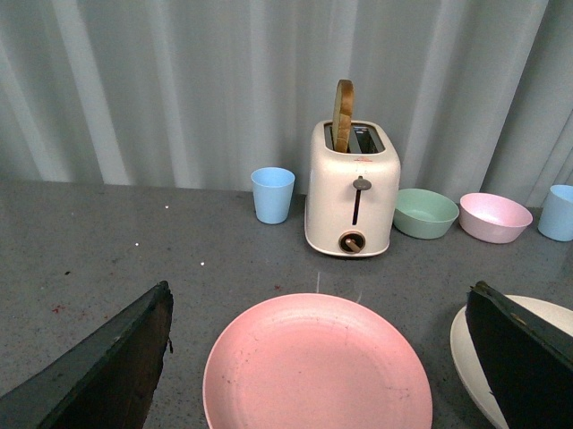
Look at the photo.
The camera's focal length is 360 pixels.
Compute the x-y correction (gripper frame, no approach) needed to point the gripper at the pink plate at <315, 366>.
Shift 1.0 inches right and 10.9 inches down.
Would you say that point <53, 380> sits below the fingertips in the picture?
Yes.
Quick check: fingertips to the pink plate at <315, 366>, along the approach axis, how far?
It's 7.4 inches.
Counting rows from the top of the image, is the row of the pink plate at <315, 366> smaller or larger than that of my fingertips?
The row number is larger for the pink plate at <315, 366>.
